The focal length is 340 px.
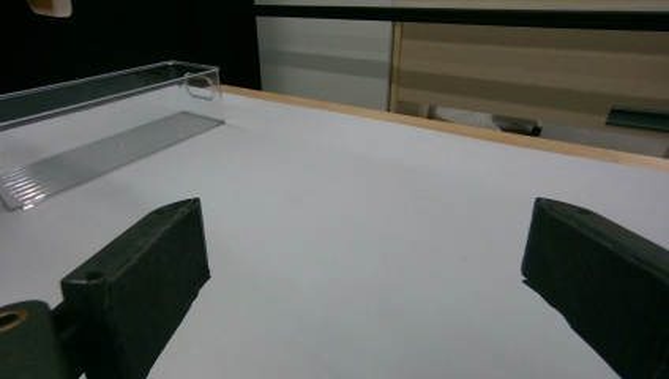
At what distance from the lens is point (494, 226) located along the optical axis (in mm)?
267

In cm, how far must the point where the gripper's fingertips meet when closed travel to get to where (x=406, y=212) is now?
18.2

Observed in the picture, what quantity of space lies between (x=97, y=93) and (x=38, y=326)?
0.44m

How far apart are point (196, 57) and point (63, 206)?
1266 mm

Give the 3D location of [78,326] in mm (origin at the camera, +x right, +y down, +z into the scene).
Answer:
(-44, 23, 58)

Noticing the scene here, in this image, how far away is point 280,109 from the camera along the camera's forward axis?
1.705ft

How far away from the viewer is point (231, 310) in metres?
0.20

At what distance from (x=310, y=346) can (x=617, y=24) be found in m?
1.08

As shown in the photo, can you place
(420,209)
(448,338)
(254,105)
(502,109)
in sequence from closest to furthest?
(448,338)
(420,209)
(254,105)
(502,109)

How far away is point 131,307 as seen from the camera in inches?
2.45

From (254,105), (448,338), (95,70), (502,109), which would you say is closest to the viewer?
(448,338)

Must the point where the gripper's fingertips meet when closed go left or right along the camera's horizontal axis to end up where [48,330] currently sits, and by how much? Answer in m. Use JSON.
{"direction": "left", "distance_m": 0.053}

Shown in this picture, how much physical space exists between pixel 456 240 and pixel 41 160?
1.225ft

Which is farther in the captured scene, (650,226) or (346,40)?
(346,40)

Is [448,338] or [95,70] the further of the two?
[95,70]

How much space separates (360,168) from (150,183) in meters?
0.21

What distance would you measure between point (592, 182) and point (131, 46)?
1.36 metres

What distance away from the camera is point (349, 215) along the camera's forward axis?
285mm

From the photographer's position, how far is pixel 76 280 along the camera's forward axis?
0.06 m

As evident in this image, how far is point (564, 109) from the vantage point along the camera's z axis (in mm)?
1265

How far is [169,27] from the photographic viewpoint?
126.3 cm

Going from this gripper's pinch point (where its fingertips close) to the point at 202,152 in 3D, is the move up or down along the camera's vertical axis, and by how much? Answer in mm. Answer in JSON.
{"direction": "up", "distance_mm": 52}

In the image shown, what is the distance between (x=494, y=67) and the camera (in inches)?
51.51

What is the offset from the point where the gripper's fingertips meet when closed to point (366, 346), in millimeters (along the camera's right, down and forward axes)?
(9, 75, 70)

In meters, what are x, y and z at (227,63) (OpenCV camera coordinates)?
(-0.465, -0.560, 1.514)

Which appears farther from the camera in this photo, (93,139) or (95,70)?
(95,70)

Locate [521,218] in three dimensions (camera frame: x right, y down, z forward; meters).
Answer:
(0.152, 0.023, 0.275)
